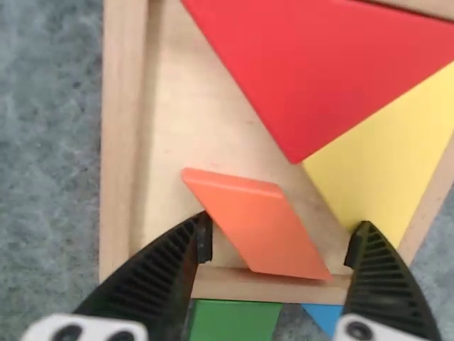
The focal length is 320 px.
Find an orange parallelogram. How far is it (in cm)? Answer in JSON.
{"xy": [259, 224], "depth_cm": 11.5}
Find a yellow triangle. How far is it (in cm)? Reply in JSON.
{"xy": [376, 157], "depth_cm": 11.0}
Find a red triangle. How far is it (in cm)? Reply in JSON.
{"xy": [319, 64], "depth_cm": 9.7}
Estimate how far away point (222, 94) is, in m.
0.102
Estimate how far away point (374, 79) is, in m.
0.101
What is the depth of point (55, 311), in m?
0.128
